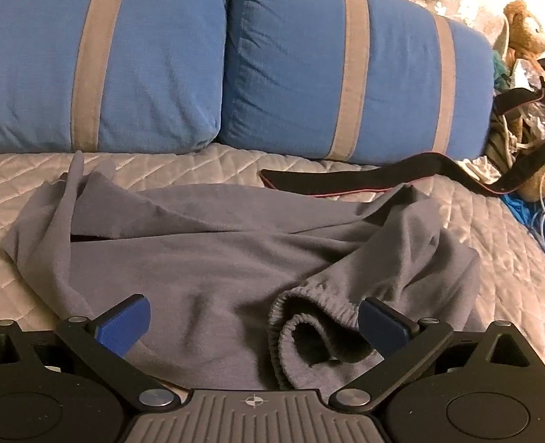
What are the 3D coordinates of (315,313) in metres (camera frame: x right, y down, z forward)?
(0.031, 0.064, 0.229)

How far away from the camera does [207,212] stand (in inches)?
13.24

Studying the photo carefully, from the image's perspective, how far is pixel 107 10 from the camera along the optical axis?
343 millimetres

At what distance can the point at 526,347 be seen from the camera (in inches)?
2.72

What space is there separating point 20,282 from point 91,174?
4.78 inches

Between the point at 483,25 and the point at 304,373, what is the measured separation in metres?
0.937

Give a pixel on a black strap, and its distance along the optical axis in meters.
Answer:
[345,183], 0.497 meters

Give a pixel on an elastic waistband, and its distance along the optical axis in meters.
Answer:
(301, 320), 0.224 meters

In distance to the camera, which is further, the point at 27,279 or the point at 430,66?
the point at 430,66

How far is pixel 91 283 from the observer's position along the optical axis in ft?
0.819

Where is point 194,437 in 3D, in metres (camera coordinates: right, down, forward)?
(-0.013, 0.038, 0.049)

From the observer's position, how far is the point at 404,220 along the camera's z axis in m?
0.309

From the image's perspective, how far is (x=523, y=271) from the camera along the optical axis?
41.9cm

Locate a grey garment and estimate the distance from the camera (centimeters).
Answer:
(211, 252), 30.1 centimeters

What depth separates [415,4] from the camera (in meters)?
0.512

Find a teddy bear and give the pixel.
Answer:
(525,41)

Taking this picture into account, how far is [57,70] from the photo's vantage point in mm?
340

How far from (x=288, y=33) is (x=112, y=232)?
0.376 metres

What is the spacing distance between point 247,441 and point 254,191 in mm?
346

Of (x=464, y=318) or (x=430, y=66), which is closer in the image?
(x=464, y=318)

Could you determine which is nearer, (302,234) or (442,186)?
(302,234)
